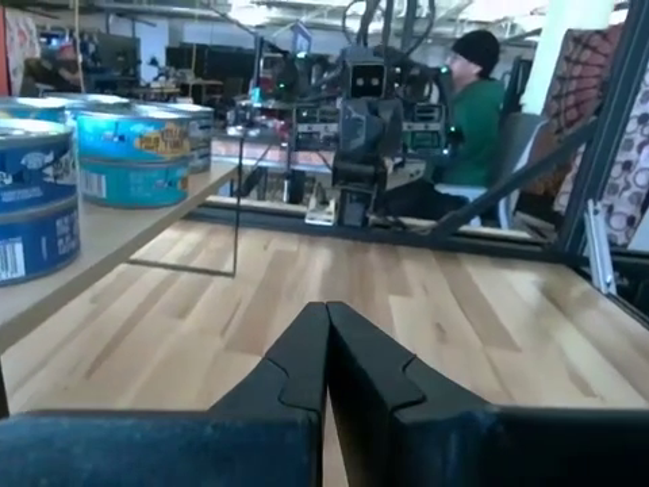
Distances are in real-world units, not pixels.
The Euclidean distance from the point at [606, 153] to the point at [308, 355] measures 771mm.
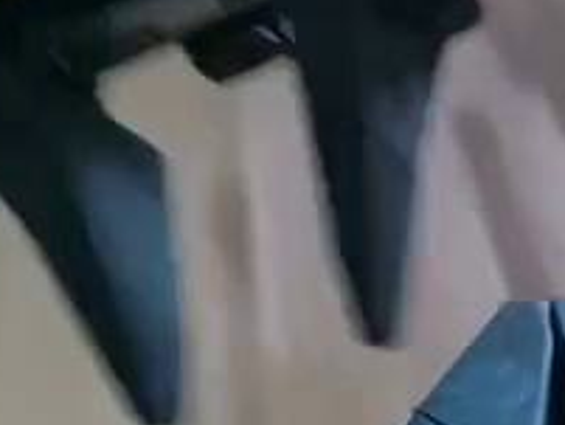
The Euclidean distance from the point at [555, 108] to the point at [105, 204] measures 256mm.
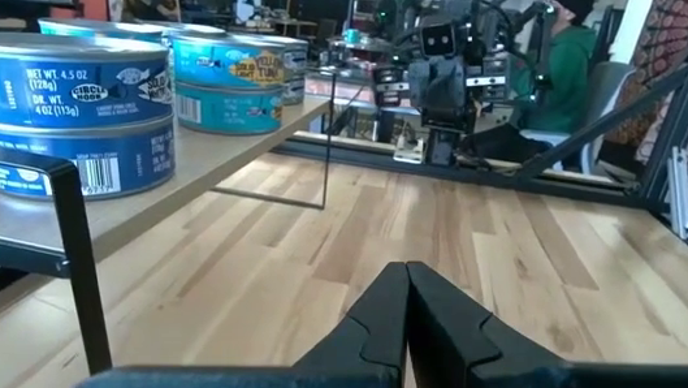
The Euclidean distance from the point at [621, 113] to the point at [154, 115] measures 701mm.
